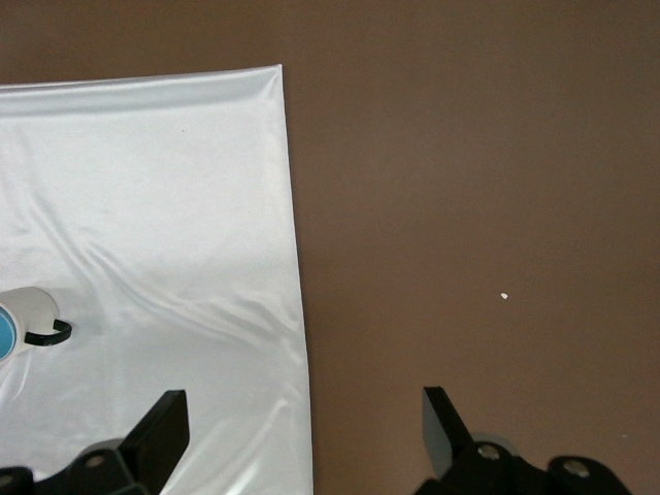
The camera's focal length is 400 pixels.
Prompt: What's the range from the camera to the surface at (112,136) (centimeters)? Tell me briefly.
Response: Somewhere near 57.0cm.

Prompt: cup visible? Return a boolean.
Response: True

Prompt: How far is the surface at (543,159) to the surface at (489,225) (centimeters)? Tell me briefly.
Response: approx 12.1cm

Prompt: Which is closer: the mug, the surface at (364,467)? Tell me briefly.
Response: The mug.

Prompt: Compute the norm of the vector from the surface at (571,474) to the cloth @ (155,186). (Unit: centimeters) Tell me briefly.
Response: 59.5cm or so.

